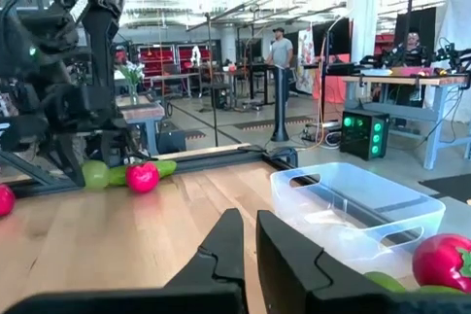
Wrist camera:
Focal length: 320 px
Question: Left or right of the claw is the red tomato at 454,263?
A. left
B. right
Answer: B

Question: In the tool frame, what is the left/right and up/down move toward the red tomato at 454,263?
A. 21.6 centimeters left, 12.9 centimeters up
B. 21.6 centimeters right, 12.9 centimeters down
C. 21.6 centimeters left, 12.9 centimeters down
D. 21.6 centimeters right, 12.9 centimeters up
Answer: B

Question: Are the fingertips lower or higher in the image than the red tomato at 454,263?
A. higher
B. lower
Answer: A

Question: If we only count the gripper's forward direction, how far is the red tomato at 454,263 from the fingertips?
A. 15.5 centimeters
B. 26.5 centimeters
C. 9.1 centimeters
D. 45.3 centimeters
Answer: A

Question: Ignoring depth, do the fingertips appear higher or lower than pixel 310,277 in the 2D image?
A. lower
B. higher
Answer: B

